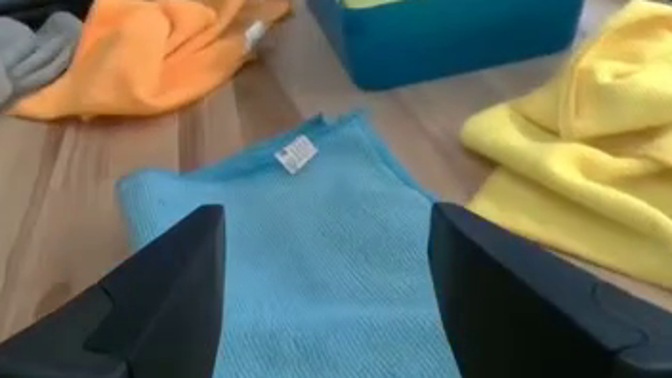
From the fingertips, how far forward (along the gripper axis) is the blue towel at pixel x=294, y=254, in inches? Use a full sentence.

In the gripper's forward direction, the gap from the tips to the blue towel at pixel x=294, y=254 measures 6.8 in.

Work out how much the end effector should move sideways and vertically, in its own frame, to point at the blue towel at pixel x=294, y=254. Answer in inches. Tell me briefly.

Move 0.1 in left and 4.5 in down.

